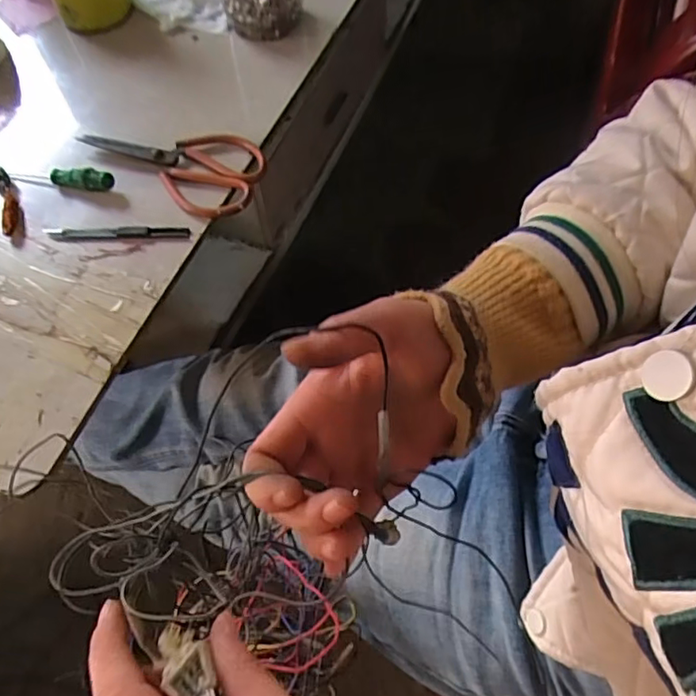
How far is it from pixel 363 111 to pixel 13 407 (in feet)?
3.242

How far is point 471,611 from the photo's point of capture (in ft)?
1.413

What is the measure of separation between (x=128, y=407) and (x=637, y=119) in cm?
57.9

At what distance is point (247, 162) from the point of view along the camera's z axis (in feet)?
1.952

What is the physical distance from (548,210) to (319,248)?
0.852m

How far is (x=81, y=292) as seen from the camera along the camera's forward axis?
52.0 centimetres

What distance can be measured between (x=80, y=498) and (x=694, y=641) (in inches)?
34.44

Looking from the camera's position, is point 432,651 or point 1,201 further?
point 1,201

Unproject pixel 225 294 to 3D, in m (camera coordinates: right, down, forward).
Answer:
(-0.197, -0.086, 0.908)

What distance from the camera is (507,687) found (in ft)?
1.397

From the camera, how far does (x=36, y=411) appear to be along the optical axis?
0.475 meters

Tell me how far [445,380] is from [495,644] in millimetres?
271

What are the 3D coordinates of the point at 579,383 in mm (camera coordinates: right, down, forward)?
(78, 12, 190)

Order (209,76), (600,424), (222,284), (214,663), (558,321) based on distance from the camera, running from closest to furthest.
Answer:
1. (600,424)
2. (214,663)
3. (558,321)
4. (209,76)
5. (222,284)

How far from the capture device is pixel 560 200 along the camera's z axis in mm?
325

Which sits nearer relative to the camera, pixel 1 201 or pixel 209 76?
pixel 1 201

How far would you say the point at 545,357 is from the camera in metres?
0.300

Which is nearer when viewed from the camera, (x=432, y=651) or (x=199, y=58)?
(x=432, y=651)

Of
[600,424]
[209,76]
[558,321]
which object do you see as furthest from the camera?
[209,76]

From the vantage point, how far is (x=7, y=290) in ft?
1.710

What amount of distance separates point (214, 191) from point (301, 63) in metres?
0.255

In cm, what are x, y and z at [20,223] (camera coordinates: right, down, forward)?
(-32.0, -12.1, 55.1)

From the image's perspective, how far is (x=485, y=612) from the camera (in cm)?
42.6
